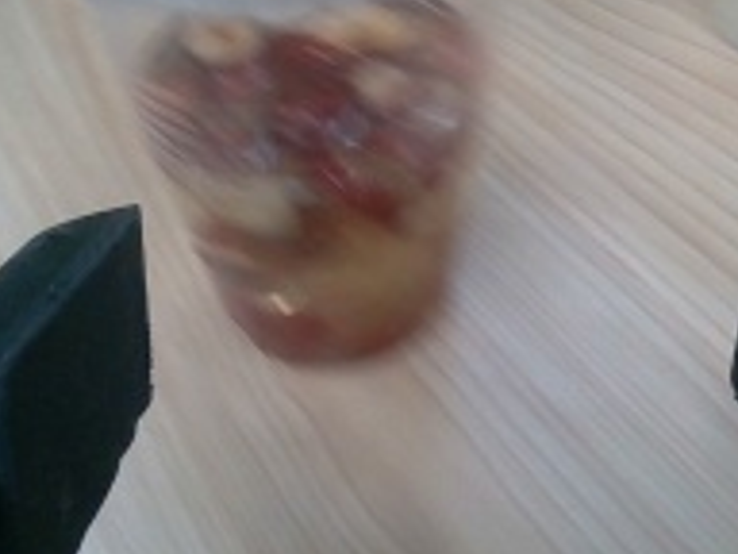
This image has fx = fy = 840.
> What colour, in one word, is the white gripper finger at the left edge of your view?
Black
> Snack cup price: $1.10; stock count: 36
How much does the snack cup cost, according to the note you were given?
The snack cup costs $1.10.
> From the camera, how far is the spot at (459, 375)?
Looks like 6.4 in.
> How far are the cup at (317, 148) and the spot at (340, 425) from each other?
It's about 2.4 in.
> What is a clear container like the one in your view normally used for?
Holding food or drink
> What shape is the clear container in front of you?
It is a round cup shape that narrows towards the bottom.
